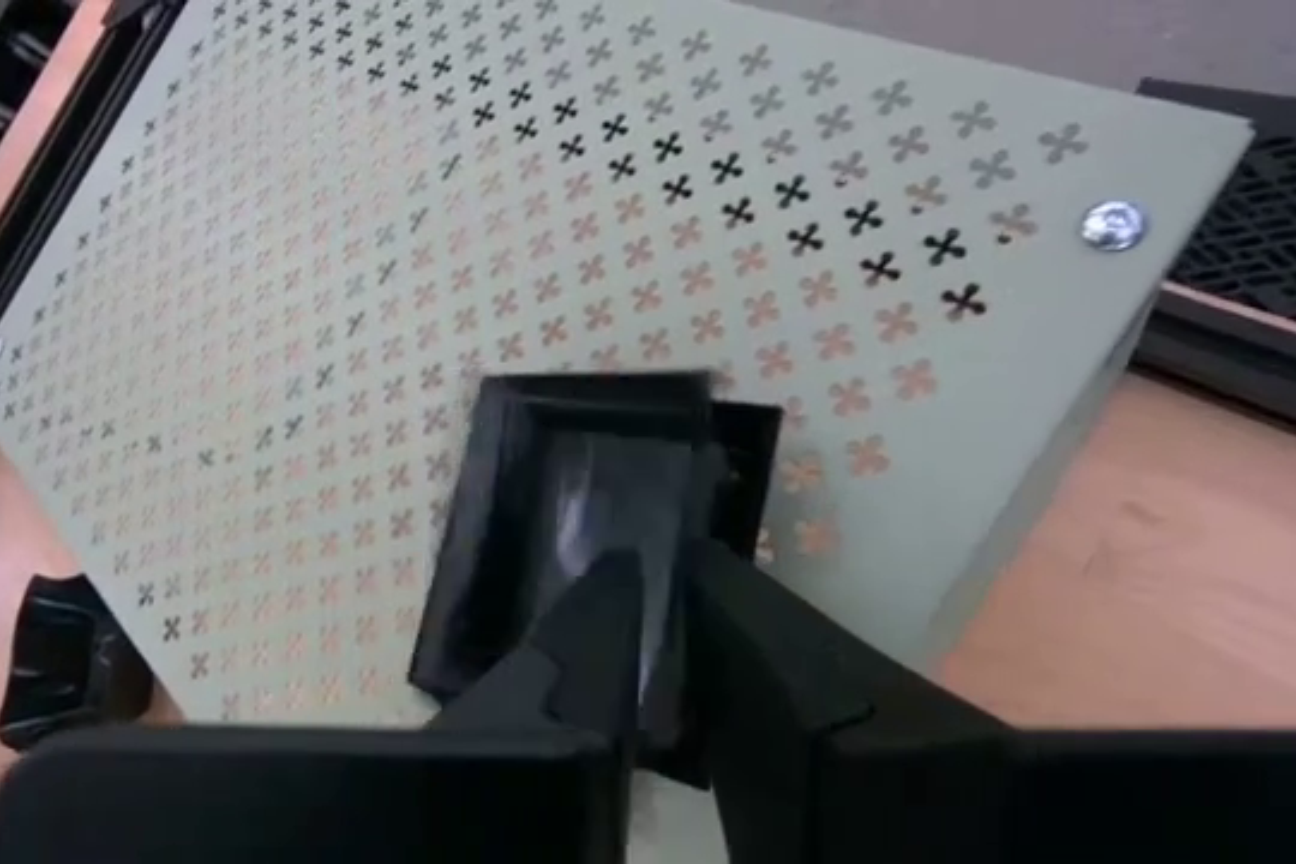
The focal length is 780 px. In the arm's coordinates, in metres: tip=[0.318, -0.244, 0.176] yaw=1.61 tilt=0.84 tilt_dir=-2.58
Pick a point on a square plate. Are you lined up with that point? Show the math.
Square plate: pixel (577, 519)
Where the gripper would land if lowered straight down: (738, 599)
Gap right in the picture ≈ -0.015 m
Gap up in the picture ≈ 0.009 m
Picture right, in the arm's axes = (cos(yaw), sin(yaw)) = (cos(1.61), sin(1.61)) = (-0.039, 0.999)
Picture up, in the arm's axes = (-sin(yaw), cos(yaw)) = (-0.999, -0.039)
Move = gap right * picture right + gap up * picture up = -0.015 * (-0.039, 0.999) + 0.009 * (-0.999, -0.039) = (-0.008, -0.015) m
Target = tip + move = (0.318, -0.244) + (-0.008, -0.015) = (0.310, -0.259) m
Distance to move = sqrt((-0.008)^2 + (-0.015)^2) = 0.017 m
Lined up (within 0.02 m)? 0.017 < 0.02, so yes
